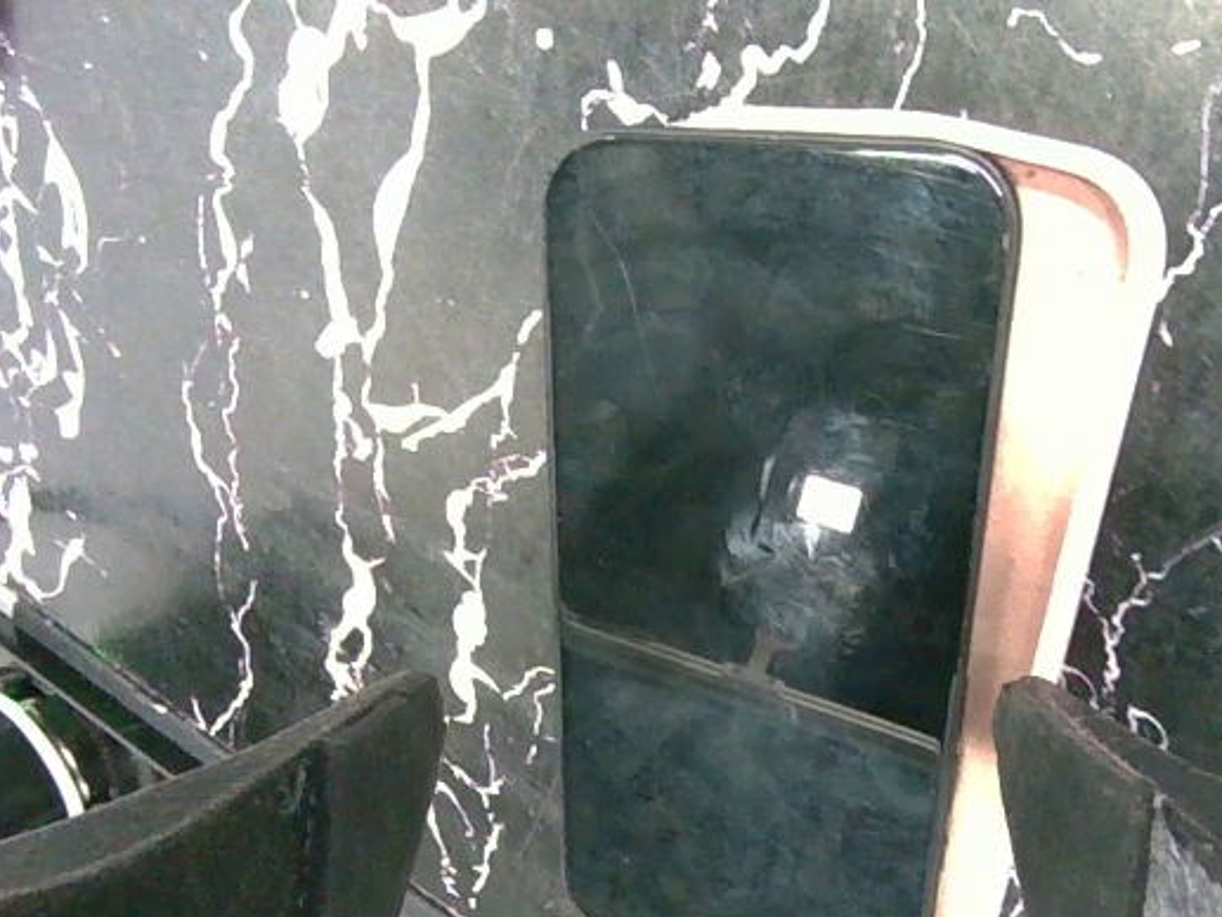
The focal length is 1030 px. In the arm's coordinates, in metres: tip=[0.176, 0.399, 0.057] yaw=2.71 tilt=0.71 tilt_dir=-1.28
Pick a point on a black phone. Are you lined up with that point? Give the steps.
Black phone: at (783, 270)
Spot straight below the gripper: (771, 653)
Error right in the picture ≈ 0.002 m
Error up in the picture ≈ 0.058 m
Picture right, in the arm's axes = (cos(yaw), sin(yaw)) = (cos(2.71), sin(2.71)) = (-0.908, 0.418)
Picture up, in the arm's axes = (-sin(yaw), cos(yaw)) = (-0.418, -0.908)
Move = error right × picture right + error up × picture up = 0.002 × (-0.908, 0.418) + 0.058 × (-0.418, -0.908) = (-0.026, -0.052) m
New position = tip + move = (0.176, 0.399) + (-0.026, -0.052) = (0.150, 0.347) m
Length of the move = √((-0.026)² + (-0.052)²) = 0.058 m
Lined up (within 0.02 m)? 0.058 ≥ 0.02, so no
